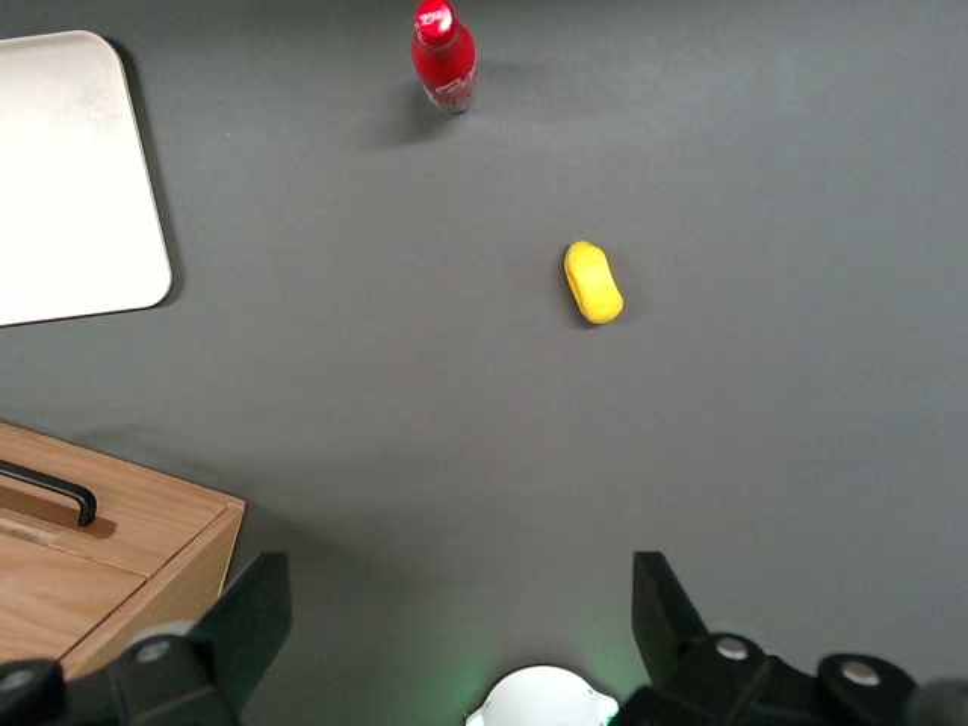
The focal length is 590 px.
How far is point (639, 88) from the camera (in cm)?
56.6
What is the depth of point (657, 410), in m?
0.637
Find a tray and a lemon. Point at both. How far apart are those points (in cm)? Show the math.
Tray: at (77, 180), depth ≈ 57.6 cm
Lemon: at (593, 283), depth ≈ 55.8 cm
Gap across the image ≈ 52.1 cm
Depth gap = 57.6 − 55.8 = 1.8 cm
Distance = √(gap across the image² + depth gap²) = √(52.1² + 1.8²) = 52.1 cm
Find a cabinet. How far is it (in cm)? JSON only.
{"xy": [108, 560], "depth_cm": 50.0}
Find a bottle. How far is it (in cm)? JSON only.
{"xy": [443, 53], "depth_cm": 43.2}
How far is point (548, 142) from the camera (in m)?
0.576
